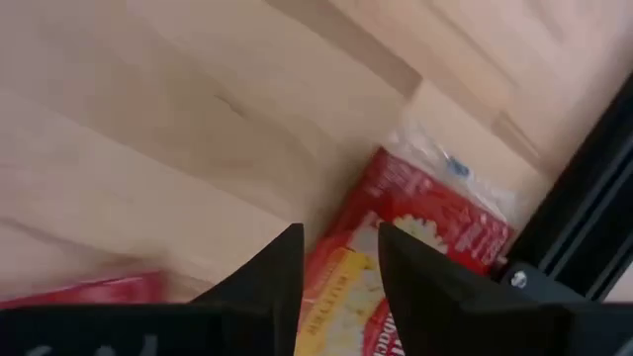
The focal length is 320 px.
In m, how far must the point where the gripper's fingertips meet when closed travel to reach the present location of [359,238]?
0.042

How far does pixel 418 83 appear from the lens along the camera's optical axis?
0.160 meters

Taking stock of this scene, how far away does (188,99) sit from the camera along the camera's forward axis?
0.436 feet

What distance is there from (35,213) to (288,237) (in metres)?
0.112

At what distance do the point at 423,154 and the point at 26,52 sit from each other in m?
0.175

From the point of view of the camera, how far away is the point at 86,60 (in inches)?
4.72

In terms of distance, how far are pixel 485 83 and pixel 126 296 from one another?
0.676 feet

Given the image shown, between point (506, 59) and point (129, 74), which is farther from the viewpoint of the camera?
point (506, 59)

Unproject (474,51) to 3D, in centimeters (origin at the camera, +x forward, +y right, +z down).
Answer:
(16.4, 8.3, -6.6)

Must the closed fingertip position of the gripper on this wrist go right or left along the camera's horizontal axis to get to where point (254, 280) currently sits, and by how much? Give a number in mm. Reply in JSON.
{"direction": "left", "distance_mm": 23}

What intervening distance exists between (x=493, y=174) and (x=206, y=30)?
171mm

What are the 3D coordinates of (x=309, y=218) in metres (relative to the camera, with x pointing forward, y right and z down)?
(0.162, -0.003, 0.019)

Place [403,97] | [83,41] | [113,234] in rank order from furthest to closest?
[403,97], [113,234], [83,41]

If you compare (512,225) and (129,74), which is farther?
(512,225)

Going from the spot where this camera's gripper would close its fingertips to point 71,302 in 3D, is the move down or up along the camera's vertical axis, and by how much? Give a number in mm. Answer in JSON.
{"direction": "down", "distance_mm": 34}

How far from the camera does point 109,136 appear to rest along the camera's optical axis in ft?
0.422

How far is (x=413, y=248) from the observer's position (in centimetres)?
8.4

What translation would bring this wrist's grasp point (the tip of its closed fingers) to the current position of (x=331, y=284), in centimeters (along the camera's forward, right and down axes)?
(4.0, -0.2, 3.0)

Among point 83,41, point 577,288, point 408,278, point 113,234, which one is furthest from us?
point 577,288

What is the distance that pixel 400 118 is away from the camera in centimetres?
16.2

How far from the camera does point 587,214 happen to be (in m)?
0.189

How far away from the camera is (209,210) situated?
0.147 m

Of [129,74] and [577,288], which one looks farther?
[577,288]

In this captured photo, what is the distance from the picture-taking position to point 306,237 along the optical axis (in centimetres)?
16.4

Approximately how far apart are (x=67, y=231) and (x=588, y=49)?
0.937 ft

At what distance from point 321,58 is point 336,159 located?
0.156ft

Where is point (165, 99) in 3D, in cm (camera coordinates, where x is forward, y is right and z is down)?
(13.1, -6.1, -3.3)
